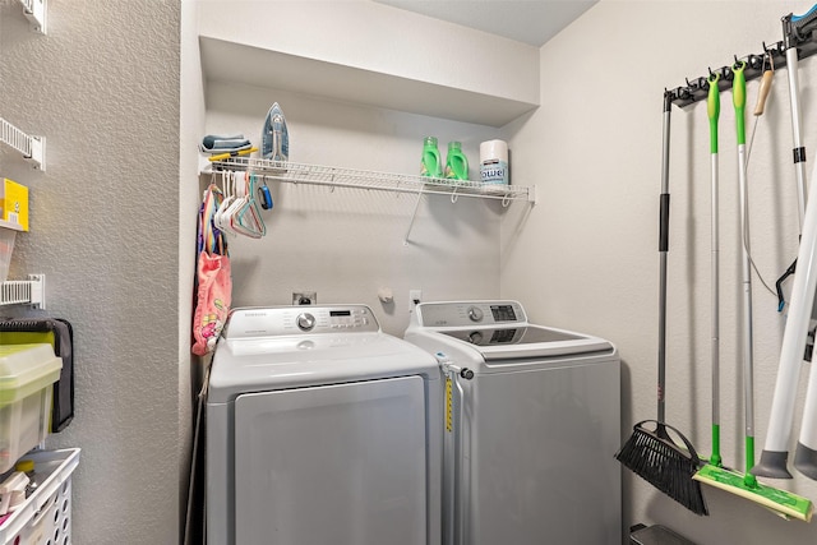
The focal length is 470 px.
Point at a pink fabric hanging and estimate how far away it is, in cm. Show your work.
Location: (211, 301)
Edge pixels: (203, 355), (217, 254)
Size in pixels = sqrt((217 - 203)^2 + (355 - 254)^2) = 102 px
Actual size ≈ 35.8 cm
Depth = focal length * actual size / size in pixels = 470 * 35.8 / 102 = 165.0 cm
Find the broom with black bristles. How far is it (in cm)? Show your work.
Location: (658, 443)
Edge pixels: (665, 91), (665, 493)
Size in pixels = 493 - 91 = 402 px
Actual size ≈ 135.6 cm
Depth = focal length * actual size / size in pixels = 470 * 135.6 / 402 = 158.5 cm
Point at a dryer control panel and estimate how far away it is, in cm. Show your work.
Location: (299, 321)
Edge pixels: (227, 323), (374, 318)
Size in pixels = sqrt((374 - 227)^2 + (323 - 318)^2) = 147 px
Actual size ≈ 59.9 cm
Depth = focal length * actual size / size in pixels = 470 * 59.9 / 147 = 191.5 cm
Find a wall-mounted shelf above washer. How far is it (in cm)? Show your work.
Location: (374, 180)
Edge pixels: (213, 165), (535, 195)
Size in pixels = sqrt((535 - 213)^2 + (195 - 165)^2) = 323 px
Actual size ≈ 157.1 cm
Depth = focal length * actual size / size in pixels = 470 * 157.1 / 323 = 228.6 cm
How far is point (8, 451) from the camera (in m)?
0.967
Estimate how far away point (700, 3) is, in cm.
161.7
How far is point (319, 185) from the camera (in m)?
2.243
